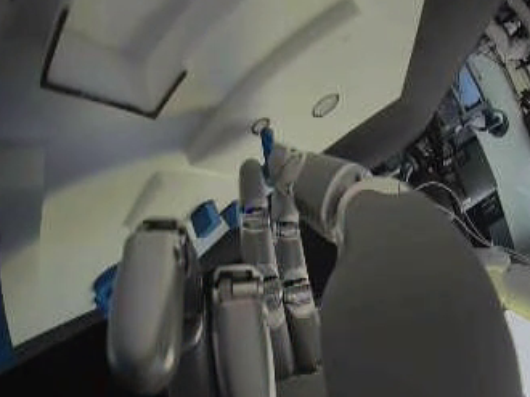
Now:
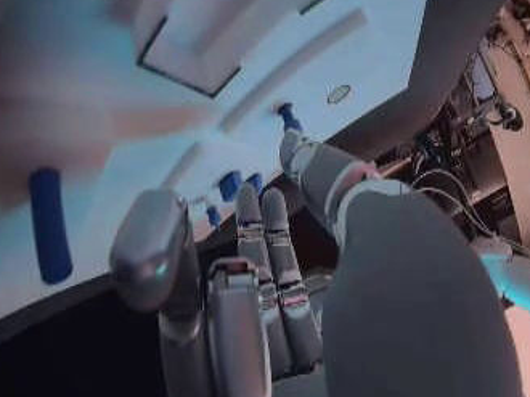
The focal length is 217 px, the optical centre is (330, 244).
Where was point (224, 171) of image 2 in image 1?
[194, 203]
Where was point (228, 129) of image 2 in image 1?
[193, 155]
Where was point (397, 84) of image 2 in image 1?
[390, 92]
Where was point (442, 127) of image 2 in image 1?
[432, 136]
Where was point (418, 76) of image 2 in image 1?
[411, 83]
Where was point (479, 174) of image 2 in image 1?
[468, 181]
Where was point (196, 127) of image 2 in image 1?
[151, 157]
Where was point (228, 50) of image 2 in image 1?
[167, 48]
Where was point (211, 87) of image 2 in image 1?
[152, 104]
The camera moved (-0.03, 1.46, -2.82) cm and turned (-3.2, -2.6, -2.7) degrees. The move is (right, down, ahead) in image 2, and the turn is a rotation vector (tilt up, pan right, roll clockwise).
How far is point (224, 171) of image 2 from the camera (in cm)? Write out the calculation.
In image 1: (194, 203)
Lens distortion: too large to triangulate
Estimated depth ≈ 17.9 cm
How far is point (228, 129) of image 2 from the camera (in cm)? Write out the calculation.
In image 1: (193, 155)
Lens distortion: too large to triangulate
Estimated depth ≈ 13.6 cm
